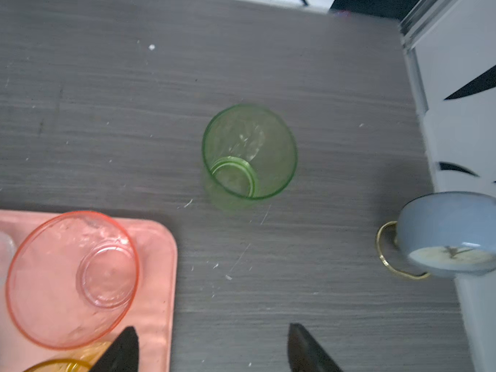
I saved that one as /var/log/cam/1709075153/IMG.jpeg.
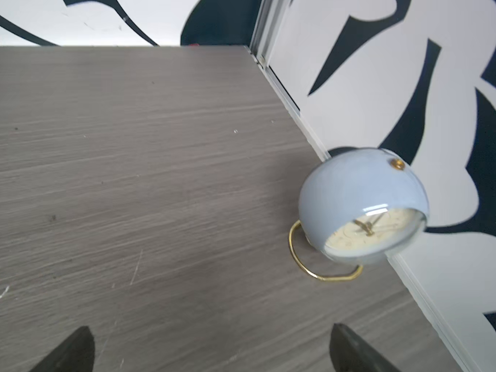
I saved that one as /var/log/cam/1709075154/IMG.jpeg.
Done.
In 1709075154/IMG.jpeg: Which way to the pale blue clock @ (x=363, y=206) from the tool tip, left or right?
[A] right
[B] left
[A] right

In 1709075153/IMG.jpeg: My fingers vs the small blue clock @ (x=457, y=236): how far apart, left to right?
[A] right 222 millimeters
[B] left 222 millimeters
[A] right 222 millimeters

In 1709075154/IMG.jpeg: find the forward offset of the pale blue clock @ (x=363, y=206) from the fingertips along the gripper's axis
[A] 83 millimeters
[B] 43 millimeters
[A] 83 millimeters

